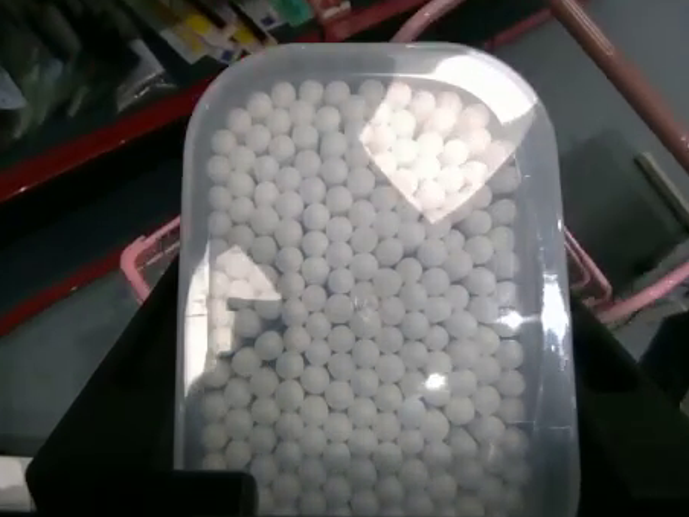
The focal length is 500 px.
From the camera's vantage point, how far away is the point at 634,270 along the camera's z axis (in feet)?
5.54

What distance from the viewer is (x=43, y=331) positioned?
3.455 feet

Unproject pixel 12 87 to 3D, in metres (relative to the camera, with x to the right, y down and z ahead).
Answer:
(-0.441, -0.227, 0.625)

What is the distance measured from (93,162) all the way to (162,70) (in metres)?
0.18

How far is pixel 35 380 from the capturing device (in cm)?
103.1

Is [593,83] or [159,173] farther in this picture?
[593,83]

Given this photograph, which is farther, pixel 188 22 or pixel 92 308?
pixel 92 308

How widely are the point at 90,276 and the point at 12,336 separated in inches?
8.51

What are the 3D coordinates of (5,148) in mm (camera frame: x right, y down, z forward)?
(-476, -154, 660)

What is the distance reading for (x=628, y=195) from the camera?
1.76 metres

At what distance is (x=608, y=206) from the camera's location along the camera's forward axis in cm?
172.8

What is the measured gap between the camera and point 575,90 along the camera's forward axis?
1.82 m

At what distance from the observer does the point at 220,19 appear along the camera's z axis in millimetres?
841

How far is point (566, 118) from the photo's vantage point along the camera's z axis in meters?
1.77

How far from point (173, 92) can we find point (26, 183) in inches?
10.33

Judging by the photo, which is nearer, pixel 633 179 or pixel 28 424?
pixel 28 424

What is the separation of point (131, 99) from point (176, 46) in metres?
0.13
